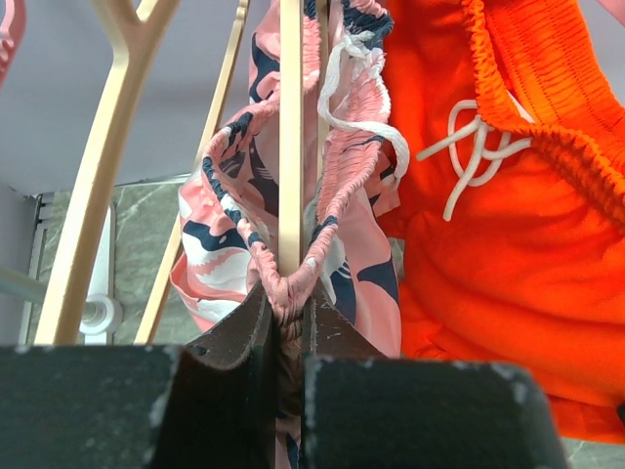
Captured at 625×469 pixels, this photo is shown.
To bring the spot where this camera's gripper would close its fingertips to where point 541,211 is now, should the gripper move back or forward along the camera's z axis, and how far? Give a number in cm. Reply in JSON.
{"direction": "forward", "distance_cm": 7.9}

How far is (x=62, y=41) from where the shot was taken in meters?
0.386

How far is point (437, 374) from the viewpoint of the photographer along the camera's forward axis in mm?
33

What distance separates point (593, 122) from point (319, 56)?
0.622 feet

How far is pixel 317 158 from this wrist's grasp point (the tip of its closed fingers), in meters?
0.053

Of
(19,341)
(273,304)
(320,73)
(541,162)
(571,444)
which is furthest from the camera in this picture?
(19,341)

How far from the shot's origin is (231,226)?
151 millimetres

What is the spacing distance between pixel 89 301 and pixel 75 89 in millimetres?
279

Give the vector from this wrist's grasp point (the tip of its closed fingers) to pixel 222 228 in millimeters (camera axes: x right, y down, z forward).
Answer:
(-29, -21, 3)

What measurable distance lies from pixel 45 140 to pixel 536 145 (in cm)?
58.9

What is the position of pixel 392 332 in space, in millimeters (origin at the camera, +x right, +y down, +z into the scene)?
(43, 51, 205)

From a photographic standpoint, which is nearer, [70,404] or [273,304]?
[70,404]

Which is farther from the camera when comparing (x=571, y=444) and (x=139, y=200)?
(x=139, y=200)

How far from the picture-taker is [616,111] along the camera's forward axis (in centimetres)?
23.4

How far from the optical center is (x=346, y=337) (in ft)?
0.281

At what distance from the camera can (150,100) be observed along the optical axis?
0.483 metres

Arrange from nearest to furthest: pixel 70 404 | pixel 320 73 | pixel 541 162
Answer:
1. pixel 70 404
2. pixel 320 73
3. pixel 541 162

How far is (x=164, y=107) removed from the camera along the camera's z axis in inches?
19.68

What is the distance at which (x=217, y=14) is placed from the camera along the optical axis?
38.1 centimetres

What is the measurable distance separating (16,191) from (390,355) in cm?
67.9

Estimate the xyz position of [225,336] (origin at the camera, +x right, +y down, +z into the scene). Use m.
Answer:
(-0.019, 0.022, 0.085)

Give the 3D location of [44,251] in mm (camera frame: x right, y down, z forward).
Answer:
(-423, 23, 600)

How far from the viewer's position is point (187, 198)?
161 mm

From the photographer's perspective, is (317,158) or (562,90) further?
(562,90)

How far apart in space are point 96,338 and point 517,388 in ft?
1.972

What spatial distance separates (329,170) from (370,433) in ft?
0.438

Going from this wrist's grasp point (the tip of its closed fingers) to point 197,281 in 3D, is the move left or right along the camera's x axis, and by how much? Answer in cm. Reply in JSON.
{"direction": "left", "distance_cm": 4.2}
